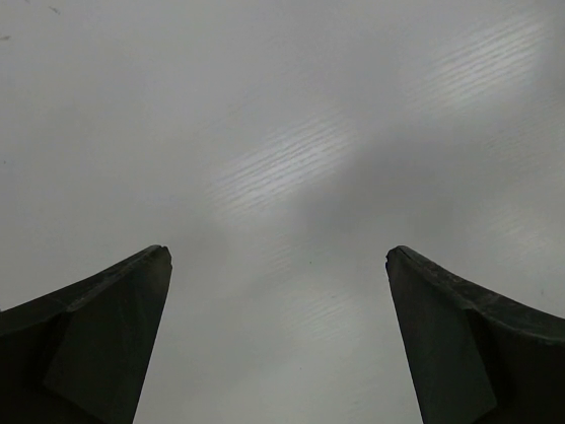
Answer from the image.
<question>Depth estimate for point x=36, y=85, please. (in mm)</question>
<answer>Estimated at 335 mm.</answer>
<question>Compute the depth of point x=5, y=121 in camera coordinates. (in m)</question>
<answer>Its depth is about 0.344 m.</answer>
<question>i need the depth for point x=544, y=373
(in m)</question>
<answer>Maybe 0.058 m.</answer>
